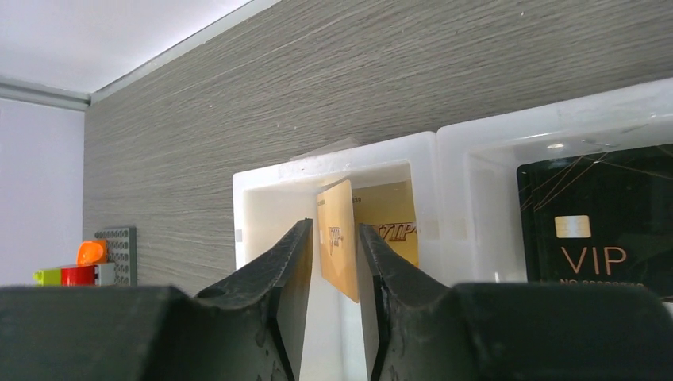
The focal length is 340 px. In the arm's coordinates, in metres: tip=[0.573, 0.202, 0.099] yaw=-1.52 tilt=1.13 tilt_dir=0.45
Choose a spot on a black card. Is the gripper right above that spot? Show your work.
Black card: pixel (599, 230)
Spot straight below the gripper: (414, 229)
Gap right in the image ~ 0.092 m
Gap up in the image ~ 0.001 m
Image right, in the arm's axes = (cos(yaw), sin(yaw)) = (cos(-1.52), sin(-1.52)) = (0.051, -0.999)
Image up, in the arm's axes = (-sin(yaw), cos(yaw)) = (0.999, 0.051)
Move = gap right * image right + gap up * image up = 0.092 * (0.051, -0.999) + 0.001 * (0.999, 0.051) = (0.006, -0.092) m
Goal = tip + move = (0.573, 0.202) + (0.006, -0.092) = (0.579, 0.110) m
Length of the move = sqrt(0.006**2 + (-0.092)**2) = 0.092 m
Lined up (within 0.02 m)? 0.092 >= 0.02, so no
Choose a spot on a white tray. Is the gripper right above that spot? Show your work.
White tray: pixel (333, 159)
Spot straight below the gripper: (414, 229)
Gap right in the image ~ 0.001 m
Gap up in the image ~ 0.032 m
Image right, in the arm's axes = (cos(yaw), sin(yaw)) = (cos(-1.52), sin(-1.52)) = (0.051, -0.999)
Image up, in the arm's axes = (-sin(yaw), cos(yaw)) = (0.999, 0.051)
Move = gap right * image right + gap up * image up = 0.001 * (0.051, -0.999) + 0.032 * (0.999, 0.051) = (0.032, 0.001) m
Goal = tip + move = (0.573, 0.202) + (0.032, 0.001) = (0.605, 0.203) m
Length of the move = sqrt(0.032**2 + 0.001**2) = 0.032 m
Lined up (within 0.02 m)? 0.032 >= 0.02, so no
